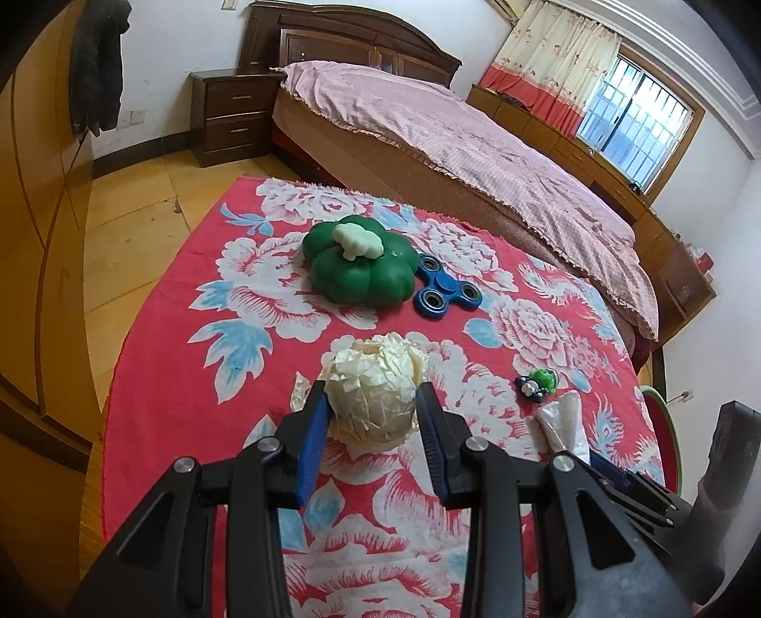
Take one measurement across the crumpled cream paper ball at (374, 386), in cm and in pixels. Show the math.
Actual span ≈ 5.1 cm
Endpoints: (367, 339), (386, 451)
Apparent span = √((386 - 367)² + (451 - 339)²) = 114 px
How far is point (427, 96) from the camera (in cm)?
152.7
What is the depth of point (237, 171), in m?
1.246
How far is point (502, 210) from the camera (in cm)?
74.6
